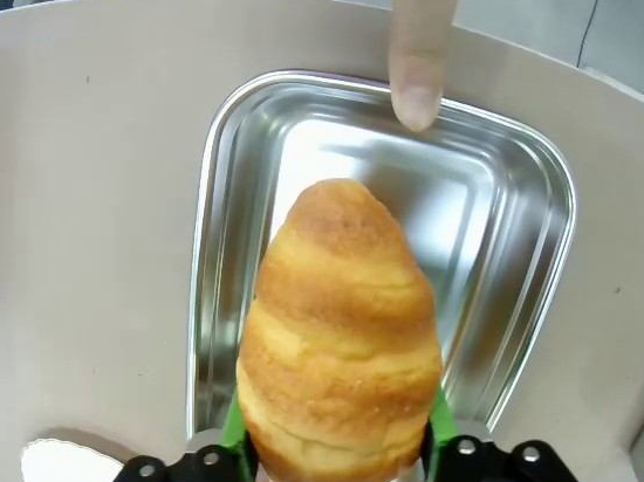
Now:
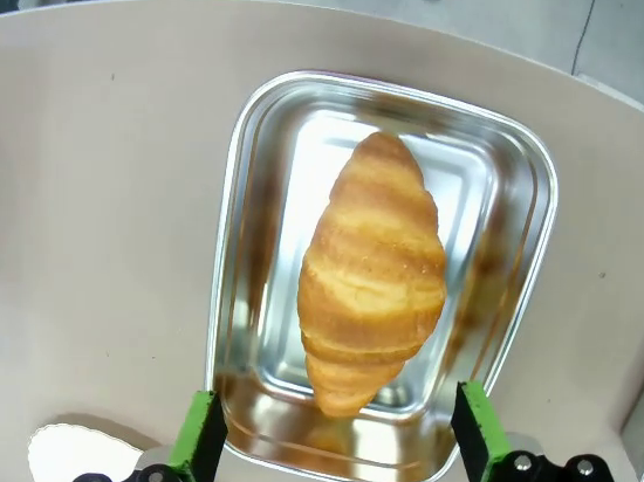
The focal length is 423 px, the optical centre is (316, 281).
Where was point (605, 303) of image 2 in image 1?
[620, 320]
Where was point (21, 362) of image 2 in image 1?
[9, 374]
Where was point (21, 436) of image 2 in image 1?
[14, 449]
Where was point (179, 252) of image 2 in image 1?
[162, 266]
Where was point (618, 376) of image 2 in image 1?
[630, 394]
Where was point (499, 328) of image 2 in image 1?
[507, 356]
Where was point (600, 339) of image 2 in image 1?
[613, 358]
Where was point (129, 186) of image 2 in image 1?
[107, 196]
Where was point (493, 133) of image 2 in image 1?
[504, 140]
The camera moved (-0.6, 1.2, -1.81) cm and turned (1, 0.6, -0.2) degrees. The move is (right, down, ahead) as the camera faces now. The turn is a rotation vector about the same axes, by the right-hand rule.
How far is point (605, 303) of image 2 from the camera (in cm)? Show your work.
Same point in image 1: (620, 320)
Lens distortion: too large to triangulate
Depth by eye ≈ 20.5 cm
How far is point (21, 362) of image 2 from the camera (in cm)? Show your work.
Same point in image 1: (9, 374)
Lens distortion: too large to triangulate
Depth by eye ≈ 28.6 cm
